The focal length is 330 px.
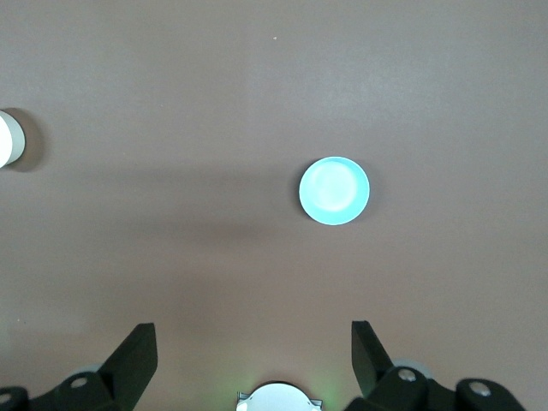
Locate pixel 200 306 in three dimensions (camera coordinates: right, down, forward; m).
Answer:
(-0.159, 0.211, 0.697)

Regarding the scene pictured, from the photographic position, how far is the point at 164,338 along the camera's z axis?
0.723 meters

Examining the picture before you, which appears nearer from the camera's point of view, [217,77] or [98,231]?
[217,77]

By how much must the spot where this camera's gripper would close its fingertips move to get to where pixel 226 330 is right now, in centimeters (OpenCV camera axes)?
(-9.5, 20.4, 54.3)

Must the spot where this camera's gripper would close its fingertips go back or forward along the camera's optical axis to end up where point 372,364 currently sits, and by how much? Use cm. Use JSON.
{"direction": "back", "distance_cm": 4.9}

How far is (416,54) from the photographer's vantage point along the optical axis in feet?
1.800

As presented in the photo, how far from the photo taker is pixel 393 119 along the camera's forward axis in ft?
1.893

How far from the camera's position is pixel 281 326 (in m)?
0.695

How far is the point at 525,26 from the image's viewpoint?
0.528 m

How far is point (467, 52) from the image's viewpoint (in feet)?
1.781

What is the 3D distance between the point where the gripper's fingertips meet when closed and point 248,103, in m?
0.490

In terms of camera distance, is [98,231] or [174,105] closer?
[174,105]

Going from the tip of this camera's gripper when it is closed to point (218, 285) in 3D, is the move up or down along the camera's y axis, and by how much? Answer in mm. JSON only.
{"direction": "down", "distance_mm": 102}

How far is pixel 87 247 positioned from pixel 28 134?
244 mm

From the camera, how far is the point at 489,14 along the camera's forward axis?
527mm

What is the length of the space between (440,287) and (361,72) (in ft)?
1.427

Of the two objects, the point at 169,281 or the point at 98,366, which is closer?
the point at 169,281

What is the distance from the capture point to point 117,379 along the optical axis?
0.379 feet

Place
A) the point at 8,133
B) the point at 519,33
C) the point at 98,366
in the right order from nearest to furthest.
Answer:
the point at 519,33 < the point at 8,133 < the point at 98,366

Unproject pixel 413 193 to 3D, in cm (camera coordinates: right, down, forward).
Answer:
(25.3, -2.5, 60.7)

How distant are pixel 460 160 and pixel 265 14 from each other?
1.380 feet

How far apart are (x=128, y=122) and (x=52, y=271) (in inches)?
14.55

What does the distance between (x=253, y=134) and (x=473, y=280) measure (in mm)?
509

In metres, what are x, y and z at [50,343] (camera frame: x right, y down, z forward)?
(-0.515, 0.312, 0.748)

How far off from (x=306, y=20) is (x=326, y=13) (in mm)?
35

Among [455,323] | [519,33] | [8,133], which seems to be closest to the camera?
[519,33]

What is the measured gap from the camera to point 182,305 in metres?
0.699
